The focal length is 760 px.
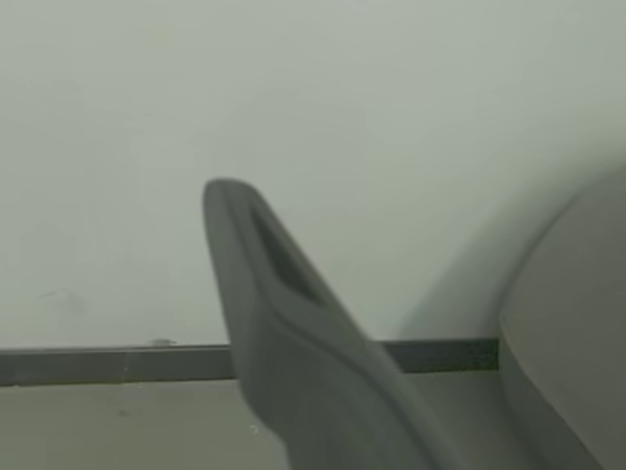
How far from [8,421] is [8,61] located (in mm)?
349

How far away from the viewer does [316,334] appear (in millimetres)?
85

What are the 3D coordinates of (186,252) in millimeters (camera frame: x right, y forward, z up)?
(-109, 695, -18)

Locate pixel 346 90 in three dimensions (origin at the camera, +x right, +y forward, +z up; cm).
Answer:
(2.8, 64.6, 11.6)

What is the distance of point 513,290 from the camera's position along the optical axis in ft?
2.686

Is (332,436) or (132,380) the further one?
(132,380)

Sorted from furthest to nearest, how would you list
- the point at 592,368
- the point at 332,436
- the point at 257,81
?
the point at 592,368, the point at 257,81, the point at 332,436

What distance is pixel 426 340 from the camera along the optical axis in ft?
2.923

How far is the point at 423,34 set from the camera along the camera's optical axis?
25.08 inches

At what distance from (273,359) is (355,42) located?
1.827 ft

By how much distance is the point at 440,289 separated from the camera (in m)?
0.845

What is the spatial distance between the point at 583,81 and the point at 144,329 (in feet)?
1.442

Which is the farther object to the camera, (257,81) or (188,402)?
(188,402)

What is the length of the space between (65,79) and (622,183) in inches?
18.28

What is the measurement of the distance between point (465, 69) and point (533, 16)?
64mm

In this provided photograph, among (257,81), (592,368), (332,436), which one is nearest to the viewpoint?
(332,436)

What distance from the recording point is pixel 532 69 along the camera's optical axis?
2.292ft

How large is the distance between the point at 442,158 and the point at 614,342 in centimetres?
18.8

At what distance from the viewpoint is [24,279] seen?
648mm

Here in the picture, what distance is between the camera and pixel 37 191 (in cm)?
59.6

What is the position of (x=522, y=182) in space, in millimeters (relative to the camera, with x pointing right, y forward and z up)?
(183, 783, 52)

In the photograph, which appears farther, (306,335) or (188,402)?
(188,402)

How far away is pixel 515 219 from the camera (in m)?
0.814
